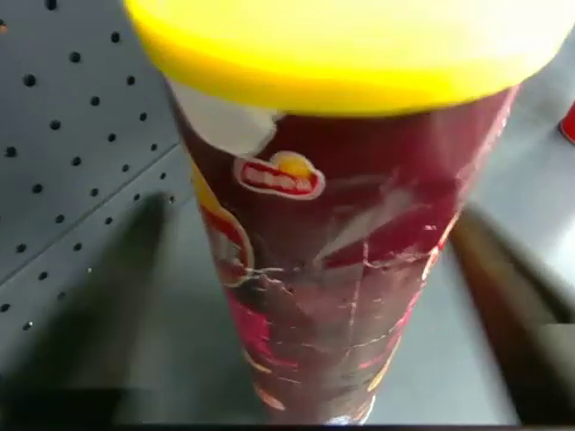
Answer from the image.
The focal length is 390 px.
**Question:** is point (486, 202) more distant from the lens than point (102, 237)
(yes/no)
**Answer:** yes

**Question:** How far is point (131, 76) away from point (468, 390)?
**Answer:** 25.6 centimeters

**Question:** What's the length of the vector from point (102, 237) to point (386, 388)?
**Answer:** 20.0 centimeters

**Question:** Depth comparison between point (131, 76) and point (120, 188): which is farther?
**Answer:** point (120, 188)

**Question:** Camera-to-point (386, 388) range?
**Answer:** 21.6 centimeters

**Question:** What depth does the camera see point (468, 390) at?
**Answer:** 21.2 centimeters

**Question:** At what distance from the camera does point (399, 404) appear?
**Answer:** 21.0 centimeters

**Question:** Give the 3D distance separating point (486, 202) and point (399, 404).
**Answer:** 17.2 centimeters

